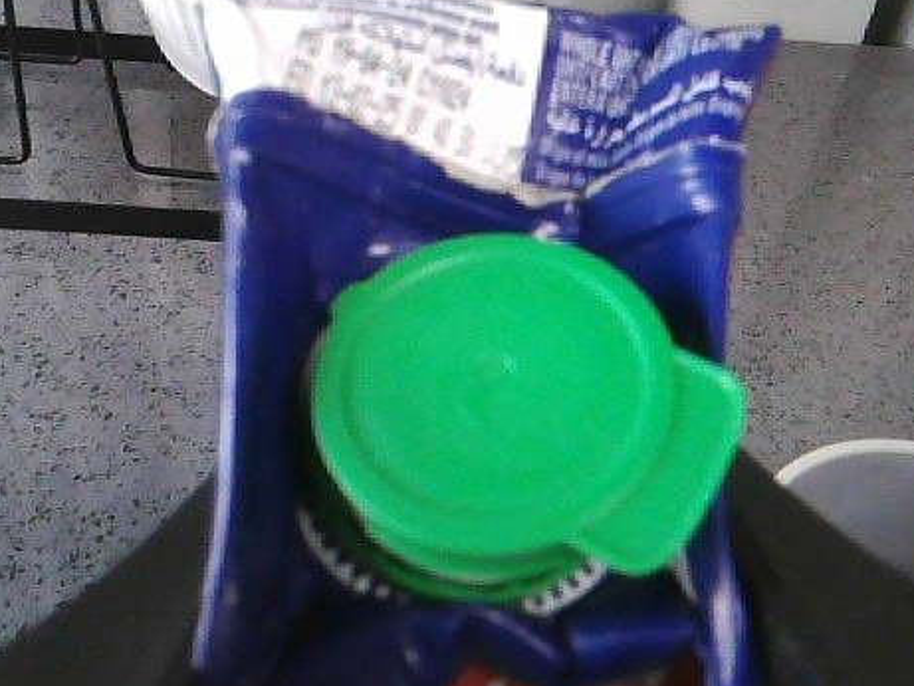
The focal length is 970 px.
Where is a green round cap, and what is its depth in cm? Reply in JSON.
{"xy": [500, 403], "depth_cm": 7.7}
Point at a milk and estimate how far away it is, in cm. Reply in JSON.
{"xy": [482, 280], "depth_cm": 8.1}
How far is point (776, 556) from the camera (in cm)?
8.0
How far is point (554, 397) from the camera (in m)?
0.08
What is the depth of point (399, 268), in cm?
8.1
